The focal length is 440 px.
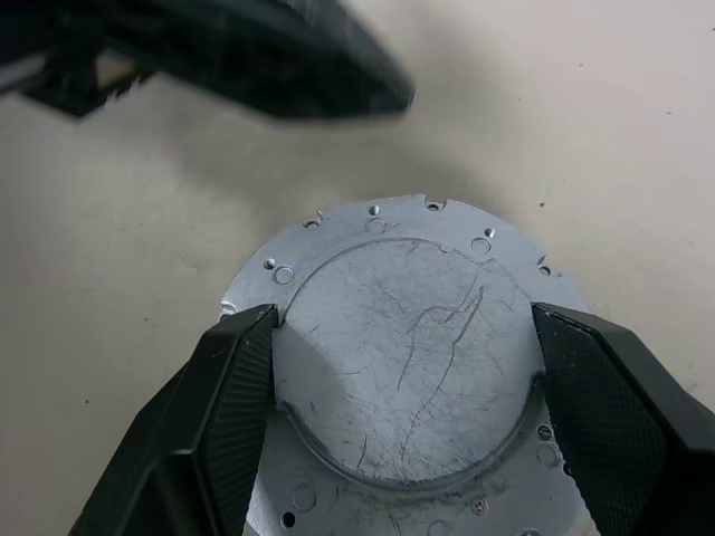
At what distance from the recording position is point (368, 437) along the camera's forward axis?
0.277 ft

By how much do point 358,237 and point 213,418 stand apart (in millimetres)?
57

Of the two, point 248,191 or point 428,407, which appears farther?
point 248,191

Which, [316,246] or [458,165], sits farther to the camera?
[458,165]

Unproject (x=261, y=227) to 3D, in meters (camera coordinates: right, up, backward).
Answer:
(-0.031, 0.014, -0.151)

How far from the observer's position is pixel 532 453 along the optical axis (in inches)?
3.35

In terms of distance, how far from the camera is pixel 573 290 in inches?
4.03

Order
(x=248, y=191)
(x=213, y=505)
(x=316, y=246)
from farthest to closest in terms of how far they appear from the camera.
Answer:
(x=248, y=191), (x=316, y=246), (x=213, y=505)

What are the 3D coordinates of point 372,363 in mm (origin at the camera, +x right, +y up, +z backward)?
(4, -20, -92)

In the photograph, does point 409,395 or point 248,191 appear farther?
point 248,191

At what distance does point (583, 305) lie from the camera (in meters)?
0.101

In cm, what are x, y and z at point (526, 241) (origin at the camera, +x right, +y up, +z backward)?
(4.3, 0.6, -10.8)

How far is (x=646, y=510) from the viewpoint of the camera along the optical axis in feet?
0.201

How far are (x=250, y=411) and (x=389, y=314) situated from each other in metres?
0.036

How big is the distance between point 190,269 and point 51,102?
0.063 metres

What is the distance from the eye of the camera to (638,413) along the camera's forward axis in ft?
0.204

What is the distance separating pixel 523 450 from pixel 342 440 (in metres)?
0.035

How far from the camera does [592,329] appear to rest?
75 mm

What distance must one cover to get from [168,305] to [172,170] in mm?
53

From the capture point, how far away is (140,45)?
8.4cm

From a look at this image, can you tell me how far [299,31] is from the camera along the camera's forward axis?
7.7 centimetres

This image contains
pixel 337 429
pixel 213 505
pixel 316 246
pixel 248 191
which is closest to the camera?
pixel 213 505
